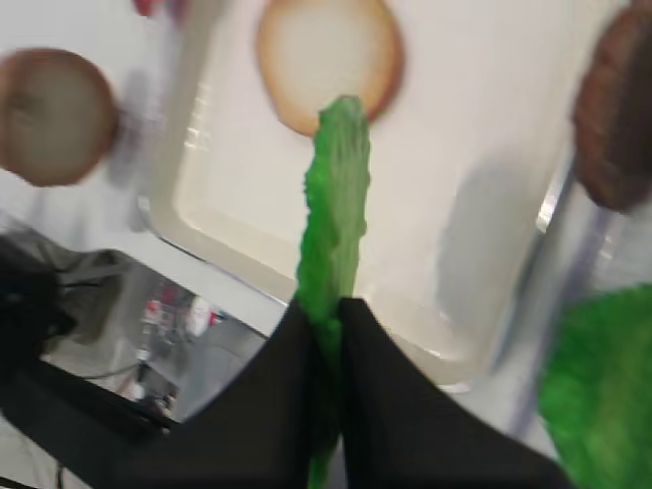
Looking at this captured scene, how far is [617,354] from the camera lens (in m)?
0.225

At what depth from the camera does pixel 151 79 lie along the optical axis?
1.237 ft

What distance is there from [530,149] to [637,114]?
8.0cm

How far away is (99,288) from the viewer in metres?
1.449

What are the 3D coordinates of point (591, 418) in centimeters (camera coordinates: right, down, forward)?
(11.6, 8.4, 22.2)

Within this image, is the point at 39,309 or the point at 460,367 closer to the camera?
the point at 460,367

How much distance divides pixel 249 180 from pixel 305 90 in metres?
0.079

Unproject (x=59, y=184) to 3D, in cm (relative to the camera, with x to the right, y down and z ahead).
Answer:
(-19.0, -3.1, 35.3)

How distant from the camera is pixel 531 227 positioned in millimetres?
272

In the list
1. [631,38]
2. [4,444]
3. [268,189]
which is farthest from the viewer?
[4,444]

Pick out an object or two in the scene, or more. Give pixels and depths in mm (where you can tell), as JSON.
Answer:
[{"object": "tray", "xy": [219, 239], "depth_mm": 362}, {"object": "lettuce", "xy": [335, 199]}]

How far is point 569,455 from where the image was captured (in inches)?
8.93

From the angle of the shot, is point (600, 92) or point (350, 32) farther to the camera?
point (350, 32)

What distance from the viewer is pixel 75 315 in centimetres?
148.6

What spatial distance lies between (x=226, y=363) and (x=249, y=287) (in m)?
0.341

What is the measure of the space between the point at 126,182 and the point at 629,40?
1.122ft

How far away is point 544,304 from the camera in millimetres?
284

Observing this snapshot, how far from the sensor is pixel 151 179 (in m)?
0.354
